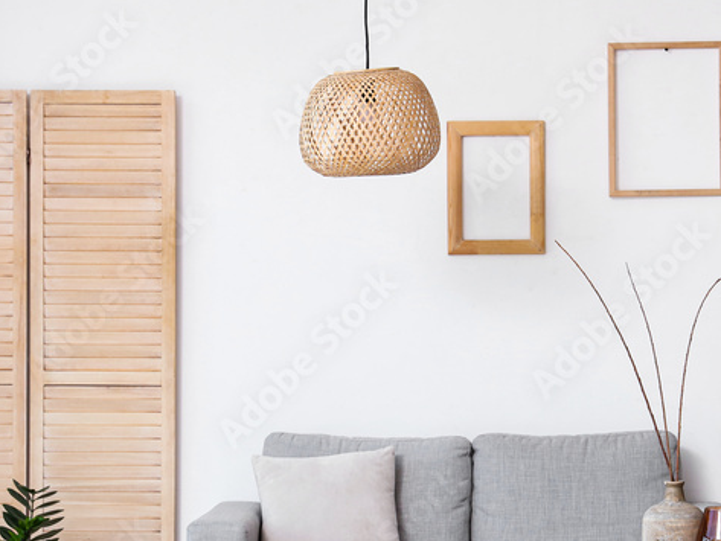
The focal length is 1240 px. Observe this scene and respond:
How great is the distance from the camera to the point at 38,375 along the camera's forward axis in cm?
404

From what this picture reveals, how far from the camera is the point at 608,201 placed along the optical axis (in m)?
4.08

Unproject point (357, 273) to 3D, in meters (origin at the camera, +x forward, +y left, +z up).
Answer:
(4.13, 0.01, -0.01)

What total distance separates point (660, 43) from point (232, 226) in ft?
5.04

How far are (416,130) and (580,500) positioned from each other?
125cm

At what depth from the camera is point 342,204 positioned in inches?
164

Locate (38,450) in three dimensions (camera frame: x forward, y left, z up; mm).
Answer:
(4019, 1028, -579)

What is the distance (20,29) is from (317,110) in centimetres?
128

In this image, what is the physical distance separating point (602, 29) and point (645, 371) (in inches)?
44.9

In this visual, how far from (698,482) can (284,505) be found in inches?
54.1

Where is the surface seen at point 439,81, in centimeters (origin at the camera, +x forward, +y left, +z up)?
(416, -27, 63)

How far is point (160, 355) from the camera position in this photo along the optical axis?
4047 mm

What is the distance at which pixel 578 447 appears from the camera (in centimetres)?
383

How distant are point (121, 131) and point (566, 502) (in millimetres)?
1851

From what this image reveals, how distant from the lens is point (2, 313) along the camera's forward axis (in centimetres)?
407

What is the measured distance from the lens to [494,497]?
380 cm

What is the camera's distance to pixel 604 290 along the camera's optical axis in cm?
406

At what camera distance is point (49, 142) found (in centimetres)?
409
